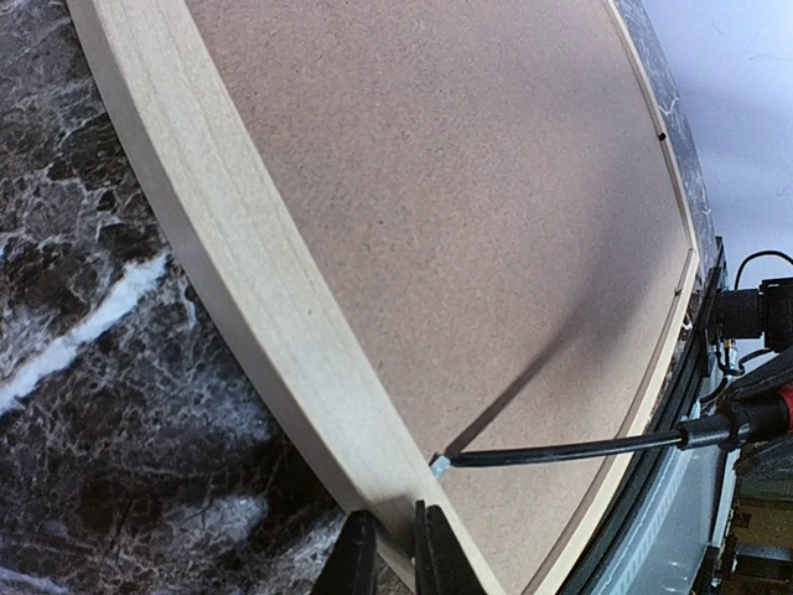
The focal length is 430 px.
With respect to the fingers, the board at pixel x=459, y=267 is located on the right.
Projected onto the approach axis, the distance from the fingertips to the board comes to 5.0 centimetres.
In the gripper's frame, the board sits relative to its pointing line, up or down, at 4.7 centimetres up.
